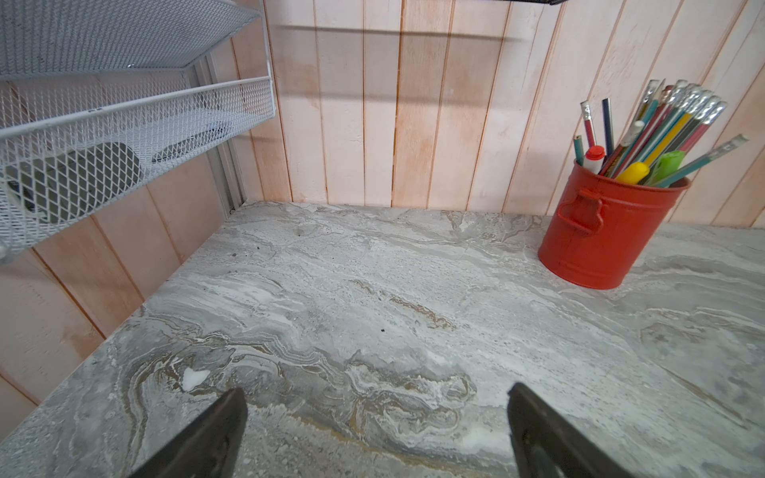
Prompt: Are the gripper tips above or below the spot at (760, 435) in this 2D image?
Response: above

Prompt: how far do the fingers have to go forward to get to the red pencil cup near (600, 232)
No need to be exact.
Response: 7 in

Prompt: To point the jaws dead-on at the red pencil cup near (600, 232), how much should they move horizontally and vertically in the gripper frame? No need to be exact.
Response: right 9 in; down 1 in

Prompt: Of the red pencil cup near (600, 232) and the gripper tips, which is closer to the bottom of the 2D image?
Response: the gripper tips

